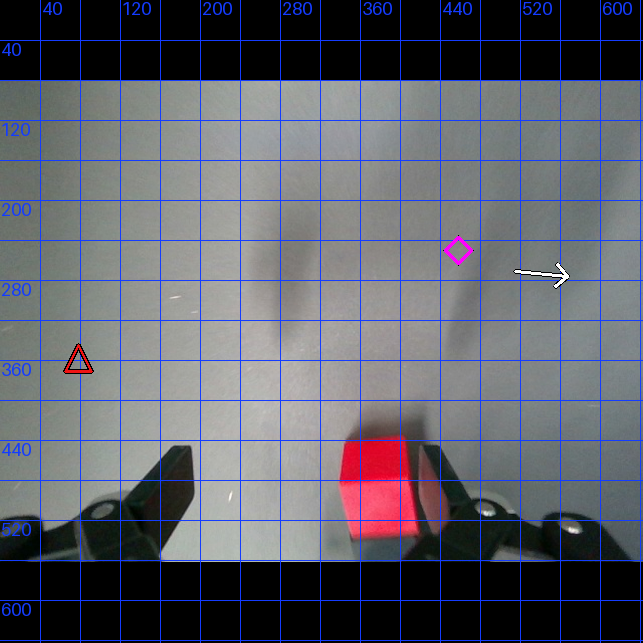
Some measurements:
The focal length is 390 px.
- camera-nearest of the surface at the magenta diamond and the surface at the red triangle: the surface at the magenta diamond
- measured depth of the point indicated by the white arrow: 7.4 in
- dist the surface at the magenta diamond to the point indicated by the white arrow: 2.1 in
